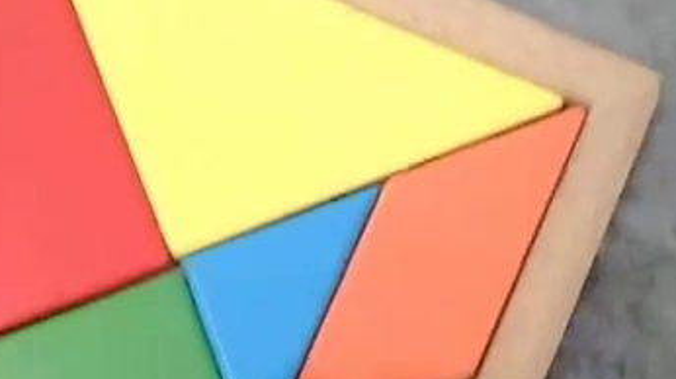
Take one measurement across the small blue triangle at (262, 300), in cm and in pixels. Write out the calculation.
Real size ~ 2.4 cm
Opposite edges: (182, 265), (318, 325)
Apparent size = sqrt((318 - 182)**2 + (325 - 265)**2) = 149 px
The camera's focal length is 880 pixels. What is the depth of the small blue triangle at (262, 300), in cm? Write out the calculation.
Depth = focal length * real size / apparent size = 880 * 2.4 / 149 = 14.2 cm
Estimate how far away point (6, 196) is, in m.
0.15
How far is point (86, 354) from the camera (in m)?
0.14
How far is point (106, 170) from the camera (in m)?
0.15
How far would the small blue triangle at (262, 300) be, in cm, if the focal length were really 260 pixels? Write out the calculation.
Depth = focal length * real size / apparent size = 260 * 2.4 / 149 = 4.2 cm
